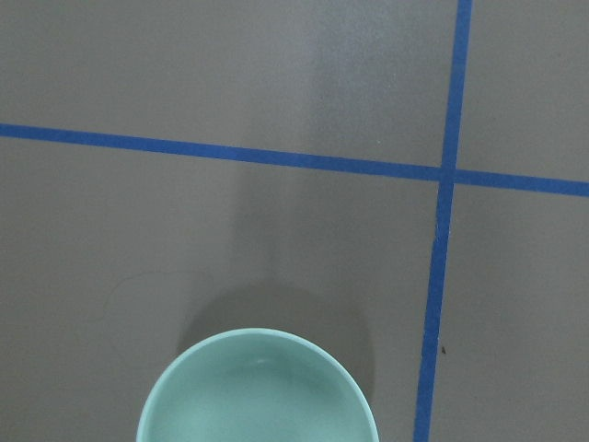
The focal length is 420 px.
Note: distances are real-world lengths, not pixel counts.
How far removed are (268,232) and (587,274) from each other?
0.214 m

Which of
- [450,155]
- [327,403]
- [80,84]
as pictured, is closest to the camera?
[327,403]

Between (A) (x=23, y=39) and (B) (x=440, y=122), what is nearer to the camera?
(B) (x=440, y=122)

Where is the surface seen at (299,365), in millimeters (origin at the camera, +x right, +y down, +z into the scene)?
(3, 93, 271)

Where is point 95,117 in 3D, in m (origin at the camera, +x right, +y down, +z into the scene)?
(-0.151, -0.078, 0.322)

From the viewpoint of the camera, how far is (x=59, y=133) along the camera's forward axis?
1.061ft

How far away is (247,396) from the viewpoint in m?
0.283

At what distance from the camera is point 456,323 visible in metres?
0.283

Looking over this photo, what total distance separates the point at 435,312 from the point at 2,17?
1.319ft

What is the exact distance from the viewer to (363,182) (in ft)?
0.978

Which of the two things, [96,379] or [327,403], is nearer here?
[327,403]

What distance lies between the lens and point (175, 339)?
0.299 meters

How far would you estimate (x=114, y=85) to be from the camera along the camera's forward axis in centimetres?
32.3

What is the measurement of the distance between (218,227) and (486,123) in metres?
0.201

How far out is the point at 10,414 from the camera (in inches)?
11.97

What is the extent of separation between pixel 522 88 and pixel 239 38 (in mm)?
206

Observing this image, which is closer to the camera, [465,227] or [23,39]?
[465,227]

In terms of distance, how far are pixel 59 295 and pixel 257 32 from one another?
0.796 ft

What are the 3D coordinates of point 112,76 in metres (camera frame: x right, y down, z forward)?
(-0.139, -0.109, 0.324)

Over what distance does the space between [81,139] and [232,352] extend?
0.649 ft

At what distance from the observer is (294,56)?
0.312 meters

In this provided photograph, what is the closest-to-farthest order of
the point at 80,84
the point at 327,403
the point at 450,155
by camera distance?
1. the point at 327,403
2. the point at 450,155
3. the point at 80,84

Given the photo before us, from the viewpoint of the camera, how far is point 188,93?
12.48 inches
